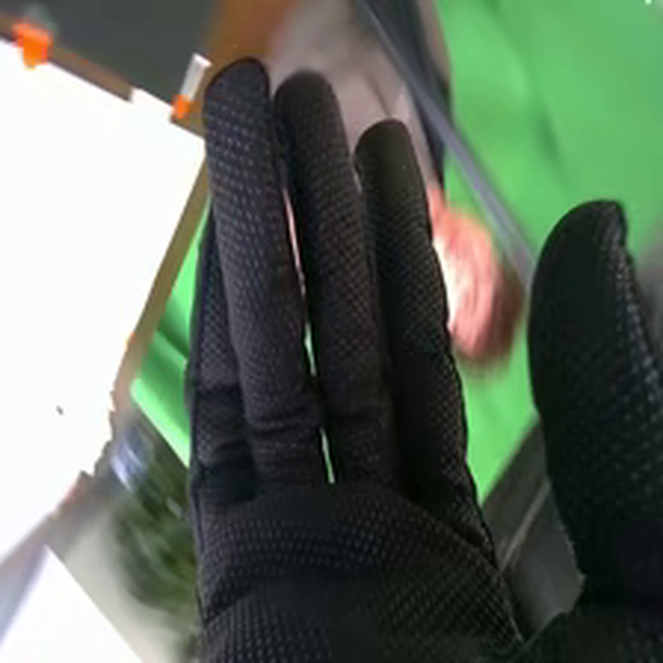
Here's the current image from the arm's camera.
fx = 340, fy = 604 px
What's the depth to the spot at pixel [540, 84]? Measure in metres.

1.179 metres.

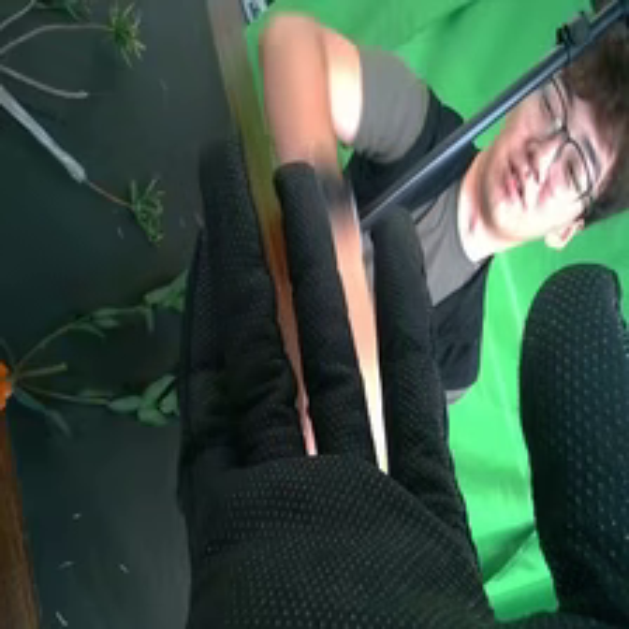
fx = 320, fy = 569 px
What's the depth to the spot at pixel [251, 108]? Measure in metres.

0.589 metres.

